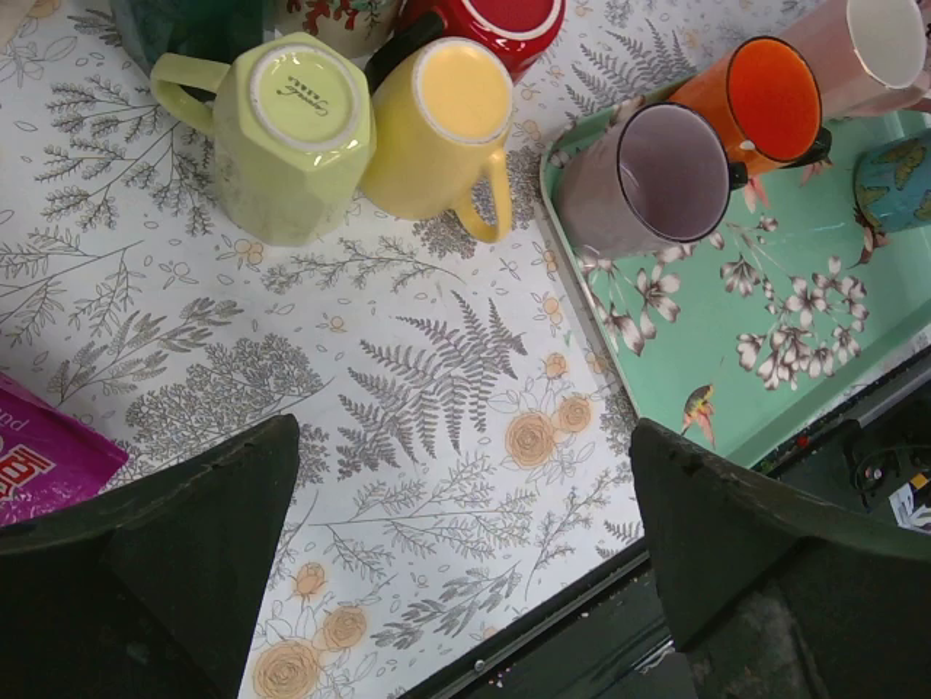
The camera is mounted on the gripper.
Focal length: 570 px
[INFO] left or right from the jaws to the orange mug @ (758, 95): Right.
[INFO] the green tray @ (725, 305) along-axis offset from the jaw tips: 0.260 meters.
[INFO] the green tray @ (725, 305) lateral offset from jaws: 0.217 meters to the right.
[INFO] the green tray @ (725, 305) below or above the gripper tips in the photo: Above.
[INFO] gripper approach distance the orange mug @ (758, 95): 0.330 meters.
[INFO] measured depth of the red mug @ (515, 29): 0.316 meters.
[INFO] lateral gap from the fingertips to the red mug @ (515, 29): 0.027 meters to the right.
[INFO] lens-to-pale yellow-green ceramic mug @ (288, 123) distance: 0.246 meters.
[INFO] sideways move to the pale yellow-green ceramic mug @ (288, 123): 0.077 meters to the left.
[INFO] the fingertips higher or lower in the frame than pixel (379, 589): Higher.
